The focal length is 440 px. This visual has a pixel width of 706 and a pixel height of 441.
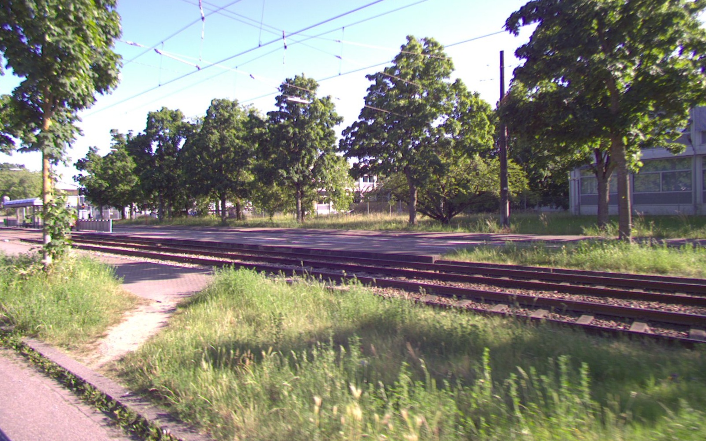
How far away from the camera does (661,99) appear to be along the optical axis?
11.1 meters

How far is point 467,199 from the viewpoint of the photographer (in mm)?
35789

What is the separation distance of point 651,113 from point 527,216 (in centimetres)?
2703

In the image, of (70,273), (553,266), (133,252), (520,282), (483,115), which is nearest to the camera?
(70,273)

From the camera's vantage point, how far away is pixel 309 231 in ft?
107

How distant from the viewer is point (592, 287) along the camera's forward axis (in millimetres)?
8780

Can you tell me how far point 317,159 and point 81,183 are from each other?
4347 centimetres

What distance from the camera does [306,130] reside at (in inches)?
1416

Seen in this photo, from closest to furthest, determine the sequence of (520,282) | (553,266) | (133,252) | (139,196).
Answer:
(520,282) < (553,266) < (133,252) < (139,196)

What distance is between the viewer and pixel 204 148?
43.7 m

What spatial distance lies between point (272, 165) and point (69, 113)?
3564 cm

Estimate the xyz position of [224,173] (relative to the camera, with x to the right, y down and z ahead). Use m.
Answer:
(-14.09, -4.98, 47.43)

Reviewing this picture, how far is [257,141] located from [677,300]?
3571 cm

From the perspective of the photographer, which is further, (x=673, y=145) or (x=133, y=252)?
(x=673, y=145)

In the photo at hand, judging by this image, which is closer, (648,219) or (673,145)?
(673,145)

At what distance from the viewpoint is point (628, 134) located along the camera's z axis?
37.6ft

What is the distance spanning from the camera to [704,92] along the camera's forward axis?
10.9 meters

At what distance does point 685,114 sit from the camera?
11.0 metres

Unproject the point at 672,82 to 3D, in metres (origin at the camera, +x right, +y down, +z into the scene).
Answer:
(7.55, -3.19, 10.72)

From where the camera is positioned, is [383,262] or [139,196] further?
[139,196]

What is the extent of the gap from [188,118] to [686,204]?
4801 cm

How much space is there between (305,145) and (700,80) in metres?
27.7

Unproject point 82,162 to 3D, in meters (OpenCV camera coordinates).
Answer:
(-44.17, -9.15, 69.65)
